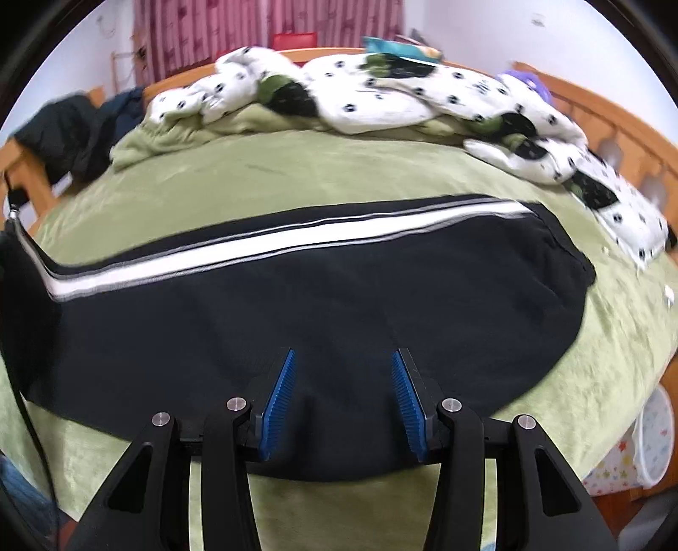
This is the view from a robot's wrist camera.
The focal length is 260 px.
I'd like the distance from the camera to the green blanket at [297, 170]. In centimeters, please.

42.3 centimeters

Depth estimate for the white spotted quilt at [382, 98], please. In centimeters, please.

51.6 centimeters

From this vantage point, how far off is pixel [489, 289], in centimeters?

22.3 centimeters

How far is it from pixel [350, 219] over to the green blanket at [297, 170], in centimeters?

20.2 centimeters

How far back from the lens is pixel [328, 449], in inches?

5.7 inches

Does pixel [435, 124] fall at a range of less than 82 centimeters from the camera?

yes

